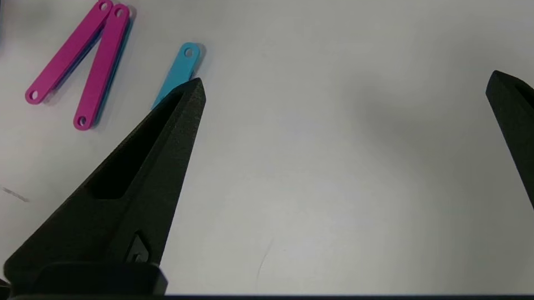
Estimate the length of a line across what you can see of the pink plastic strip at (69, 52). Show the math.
Physical size ≈ 13.0 cm
Edge pixels: (30, 103), (111, 1)
Size in pixels = √((111 - 30)² + (103 - 1)²) = 130 px
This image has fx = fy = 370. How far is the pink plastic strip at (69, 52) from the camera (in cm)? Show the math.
Distance from the camera = focal length × physical size / size in pixels = 370 × 13.0 / 130 = 37.0 cm
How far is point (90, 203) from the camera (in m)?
0.077
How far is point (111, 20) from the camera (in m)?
0.364
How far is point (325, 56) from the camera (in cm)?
33.6
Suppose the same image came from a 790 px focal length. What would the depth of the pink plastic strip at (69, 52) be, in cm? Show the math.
Distance from the camera = focal length × physical size / size in pixels = 790 × 13.0 / 130 = 79.0 cm
